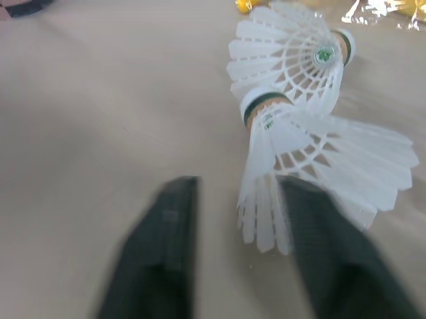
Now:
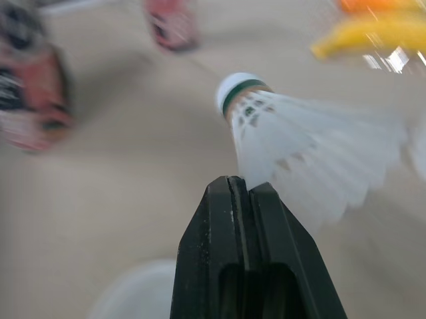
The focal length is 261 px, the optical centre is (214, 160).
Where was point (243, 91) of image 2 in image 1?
moved
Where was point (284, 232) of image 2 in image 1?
on the gripper
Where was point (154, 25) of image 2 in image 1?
out of view
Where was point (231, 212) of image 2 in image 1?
on the gripper
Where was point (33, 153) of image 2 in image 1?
out of view
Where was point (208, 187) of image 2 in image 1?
on the gripper
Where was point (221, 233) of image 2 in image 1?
on the gripper
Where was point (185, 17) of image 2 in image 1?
out of view
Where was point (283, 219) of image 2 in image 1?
on the gripper
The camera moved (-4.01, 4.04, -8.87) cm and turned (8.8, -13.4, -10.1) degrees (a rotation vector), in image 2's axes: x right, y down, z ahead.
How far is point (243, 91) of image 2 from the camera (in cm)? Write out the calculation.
In image 1: it moved, so can't triangulate
Depth: about 11.2 cm
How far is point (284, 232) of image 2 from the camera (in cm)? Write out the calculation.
In image 1: it moves with the camera, so can't triangulate
Depth: about 6.2 cm
